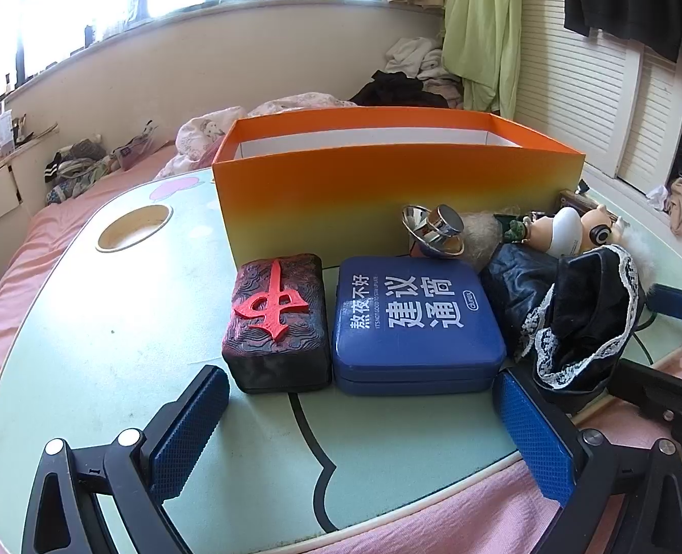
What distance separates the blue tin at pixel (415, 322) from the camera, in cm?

11.2 cm.

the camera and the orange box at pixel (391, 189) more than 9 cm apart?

Yep.

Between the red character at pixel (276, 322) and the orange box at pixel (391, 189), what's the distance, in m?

0.087 m.

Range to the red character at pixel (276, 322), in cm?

10.7 cm.

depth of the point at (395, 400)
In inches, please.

4.3 in.

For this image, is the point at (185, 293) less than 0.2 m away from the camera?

Yep.

